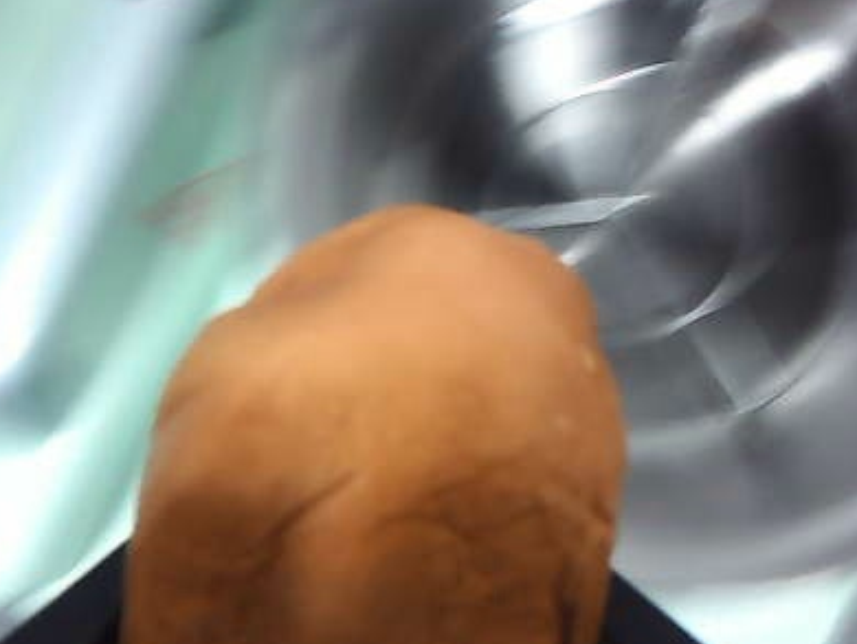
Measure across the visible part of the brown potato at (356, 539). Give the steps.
True span ≈ 4.3 cm
Endpoints: (140, 513), (606, 571)
Apparent span = √((606 − 140)² + (571 − 513)²) = 470 px
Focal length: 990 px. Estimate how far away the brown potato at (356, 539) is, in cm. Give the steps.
Distance from the camera = focal length × true span / apparent span = 990 × 4.3 / 470 = 9.1 cm
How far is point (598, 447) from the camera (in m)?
0.09
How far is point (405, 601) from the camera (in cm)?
8.4
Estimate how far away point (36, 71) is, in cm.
24.6
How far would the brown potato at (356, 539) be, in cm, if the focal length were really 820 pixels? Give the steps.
Distance from the camera = focal length × true span / apparent span = 820 × 4.3 / 470 = 7.5 cm
